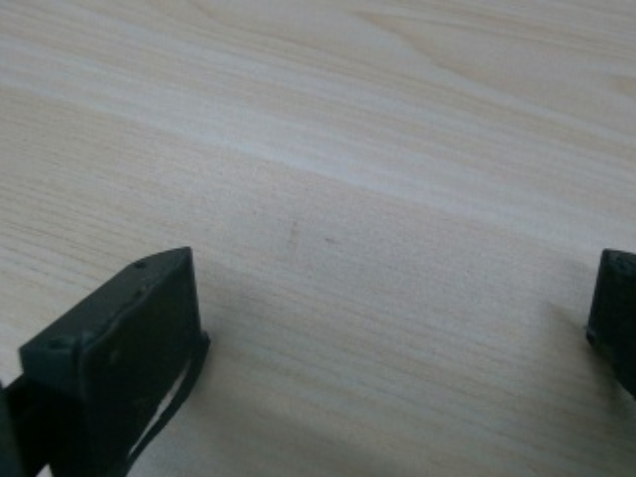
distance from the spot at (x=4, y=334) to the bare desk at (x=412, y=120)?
Roughly 11.9 centimeters.

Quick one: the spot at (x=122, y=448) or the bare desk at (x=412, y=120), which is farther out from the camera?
The bare desk at (x=412, y=120) is the more distant one.

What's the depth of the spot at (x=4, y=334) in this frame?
10.8 centimeters or so.

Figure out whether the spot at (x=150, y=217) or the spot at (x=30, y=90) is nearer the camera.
That would be the spot at (x=150, y=217).

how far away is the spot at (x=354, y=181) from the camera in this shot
11.9 centimeters.

